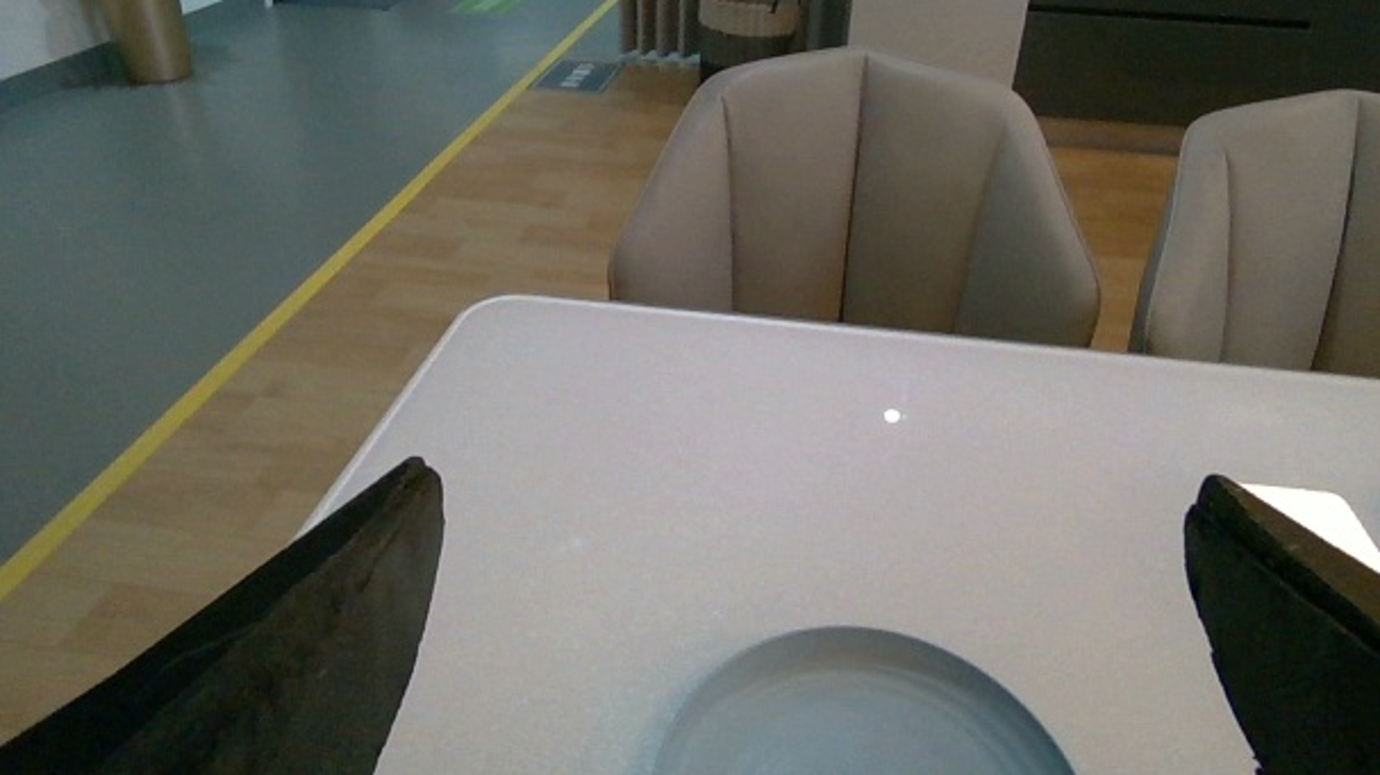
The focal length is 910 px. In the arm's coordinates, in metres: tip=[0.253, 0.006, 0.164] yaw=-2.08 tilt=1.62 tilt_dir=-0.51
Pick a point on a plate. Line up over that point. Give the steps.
Plate: at (876, 748)
Going straight down, the gripper lands: below the picture
Error right in the picture ≈ 0.076 m
Error up in the picture ≈ 0.210 m
Picture right, in the arm's axes = (cos(yaw), sin(yaw)) = (cos(-2.08), sin(-2.08)) = (-0.487, -0.873)
Picture up, in the arm's axes = (-sin(yaw), cos(yaw)) = (0.873, -0.487)
Move = error right × picture right + error up × picture up = 0.076 × (-0.487, -0.873) + 0.210 × (0.873, -0.487) = (0.146, -0.169) m
Target = tip + move = (0.253, 0.006) + (0.146, -0.169) = (0.399, -0.163) m
Distance to move = √(0.146² + (-0.169)²) = 0.223 m
Lined up already (within 0.02 m)? 0.223 ≥ 0.02, so no
